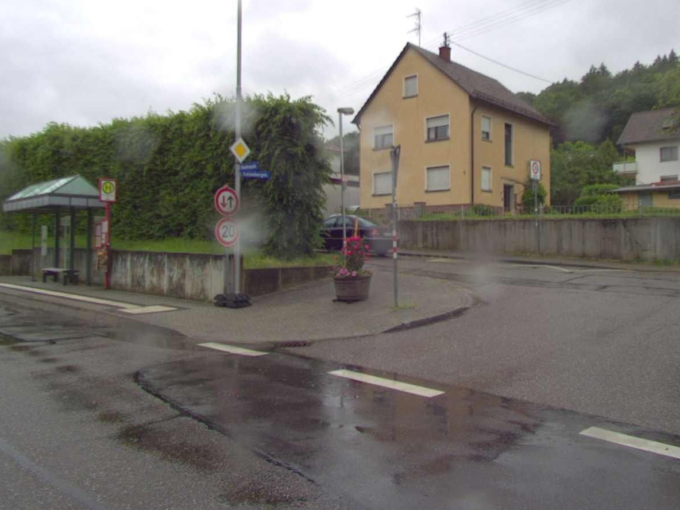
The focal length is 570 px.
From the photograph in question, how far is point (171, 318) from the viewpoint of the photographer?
1091cm

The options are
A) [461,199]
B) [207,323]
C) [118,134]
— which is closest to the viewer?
[207,323]

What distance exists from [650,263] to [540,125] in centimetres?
2138

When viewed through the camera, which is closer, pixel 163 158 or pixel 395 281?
pixel 395 281

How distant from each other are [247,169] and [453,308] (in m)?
5.33

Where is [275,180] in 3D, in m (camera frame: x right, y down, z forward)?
(-1.56, -1.79, 14.13)

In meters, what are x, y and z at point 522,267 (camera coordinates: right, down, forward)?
(5.44, 0.37, 16.68)

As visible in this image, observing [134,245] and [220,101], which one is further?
[134,245]

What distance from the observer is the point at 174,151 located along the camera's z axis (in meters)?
17.4

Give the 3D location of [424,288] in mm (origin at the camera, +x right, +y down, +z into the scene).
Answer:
(1863, 715, 12476)

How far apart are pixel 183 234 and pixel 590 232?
12723 millimetres

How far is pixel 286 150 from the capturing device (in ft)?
46.4

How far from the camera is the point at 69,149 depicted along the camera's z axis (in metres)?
23.1

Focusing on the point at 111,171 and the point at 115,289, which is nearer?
the point at 115,289

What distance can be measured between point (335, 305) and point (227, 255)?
13.8ft

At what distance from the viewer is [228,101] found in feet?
52.7

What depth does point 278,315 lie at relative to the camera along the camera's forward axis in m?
10.9

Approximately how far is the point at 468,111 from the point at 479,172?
10.6ft

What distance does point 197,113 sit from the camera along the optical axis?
55.1 feet

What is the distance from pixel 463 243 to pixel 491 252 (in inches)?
48.8

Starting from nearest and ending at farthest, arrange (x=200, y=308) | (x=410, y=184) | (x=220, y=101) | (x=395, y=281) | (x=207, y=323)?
(x=207, y=323)
(x=200, y=308)
(x=395, y=281)
(x=220, y=101)
(x=410, y=184)

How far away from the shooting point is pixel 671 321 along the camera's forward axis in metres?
8.34

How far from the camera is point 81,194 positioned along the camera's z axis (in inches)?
660
